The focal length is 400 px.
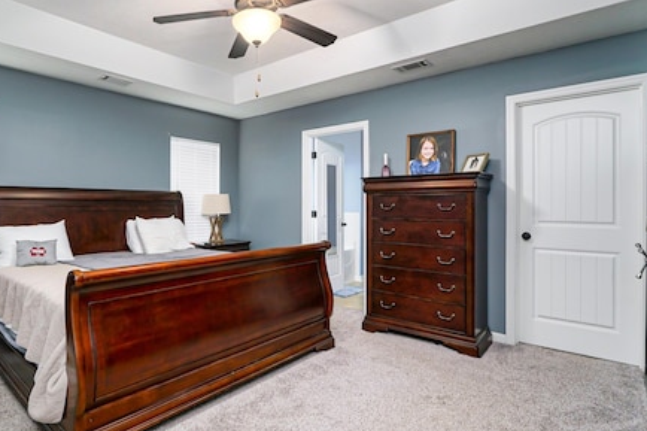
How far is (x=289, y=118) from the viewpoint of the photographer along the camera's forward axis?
5.30 m

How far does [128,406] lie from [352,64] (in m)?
3.35

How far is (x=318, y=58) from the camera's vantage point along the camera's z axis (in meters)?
4.15

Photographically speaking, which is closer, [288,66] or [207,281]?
[207,281]

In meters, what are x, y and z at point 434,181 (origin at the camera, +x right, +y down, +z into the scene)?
(0.92, -0.30, 3.56)

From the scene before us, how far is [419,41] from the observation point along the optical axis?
3.49 meters

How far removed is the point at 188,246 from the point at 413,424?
3031mm

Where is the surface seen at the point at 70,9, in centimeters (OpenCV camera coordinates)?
(-210, -170, 301)

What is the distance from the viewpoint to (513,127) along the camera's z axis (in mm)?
3711

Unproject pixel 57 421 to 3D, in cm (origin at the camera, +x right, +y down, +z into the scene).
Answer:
(-129, 99, 183)

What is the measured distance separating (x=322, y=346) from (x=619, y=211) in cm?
252

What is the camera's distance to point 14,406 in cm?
227

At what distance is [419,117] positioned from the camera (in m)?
4.23

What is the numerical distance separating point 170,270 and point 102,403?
0.71m

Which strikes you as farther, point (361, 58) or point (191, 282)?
point (361, 58)

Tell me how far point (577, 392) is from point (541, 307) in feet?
3.20

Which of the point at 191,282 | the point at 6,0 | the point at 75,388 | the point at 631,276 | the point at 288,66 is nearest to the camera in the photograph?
the point at 75,388

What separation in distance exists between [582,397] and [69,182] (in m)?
4.67

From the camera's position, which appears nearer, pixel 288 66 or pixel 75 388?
pixel 75 388

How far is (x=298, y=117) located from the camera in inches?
205

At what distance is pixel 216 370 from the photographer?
2.47 meters

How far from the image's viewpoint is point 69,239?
3.79 meters

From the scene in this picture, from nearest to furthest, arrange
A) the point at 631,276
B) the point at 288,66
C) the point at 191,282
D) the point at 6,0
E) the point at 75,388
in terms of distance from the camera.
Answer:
the point at 75,388, the point at 191,282, the point at 6,0, the point at 631,276, the point at 288,66
